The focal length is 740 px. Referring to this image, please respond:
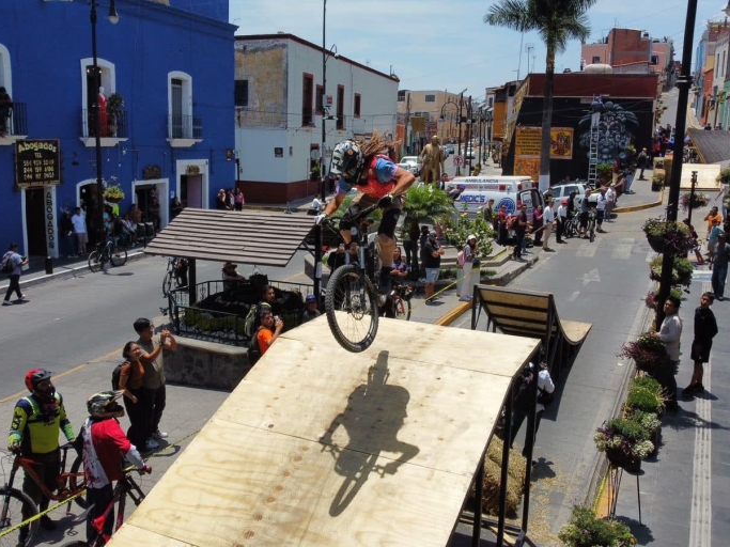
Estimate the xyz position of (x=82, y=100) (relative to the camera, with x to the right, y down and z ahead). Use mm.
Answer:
(-9431, -5769, 24589)

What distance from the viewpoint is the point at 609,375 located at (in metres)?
13.5

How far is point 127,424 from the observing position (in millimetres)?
10906

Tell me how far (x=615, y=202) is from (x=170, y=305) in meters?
25.1

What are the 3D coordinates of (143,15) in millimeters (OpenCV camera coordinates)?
(-8188, -9553, 27232)

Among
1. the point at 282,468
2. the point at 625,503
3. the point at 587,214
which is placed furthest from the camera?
the point at 587,214

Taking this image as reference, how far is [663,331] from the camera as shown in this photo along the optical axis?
1203 centimetres

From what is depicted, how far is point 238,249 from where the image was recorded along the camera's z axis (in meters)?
13.4

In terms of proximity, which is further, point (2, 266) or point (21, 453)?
point (2, 266)

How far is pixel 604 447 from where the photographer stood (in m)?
8.88

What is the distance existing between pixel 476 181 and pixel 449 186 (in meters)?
1.17

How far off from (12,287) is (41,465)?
40.1 feet

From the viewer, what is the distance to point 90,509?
686 centimetres

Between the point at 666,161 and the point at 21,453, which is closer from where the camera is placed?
the point at 21,453

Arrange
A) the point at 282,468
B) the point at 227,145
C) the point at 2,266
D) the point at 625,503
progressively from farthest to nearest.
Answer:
the point at 227,145, the point at 2,266, the point at 625,503, the point at 282,468

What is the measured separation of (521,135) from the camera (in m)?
44.0

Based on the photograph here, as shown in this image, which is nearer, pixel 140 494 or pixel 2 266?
pixel 140 494

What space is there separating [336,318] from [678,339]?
308 inches

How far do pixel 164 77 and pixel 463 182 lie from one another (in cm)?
1234

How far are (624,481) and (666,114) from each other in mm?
63983

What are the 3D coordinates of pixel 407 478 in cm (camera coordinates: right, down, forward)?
(33, 157, 566)

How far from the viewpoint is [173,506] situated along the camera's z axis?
568cm

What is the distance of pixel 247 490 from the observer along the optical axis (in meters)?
5.81
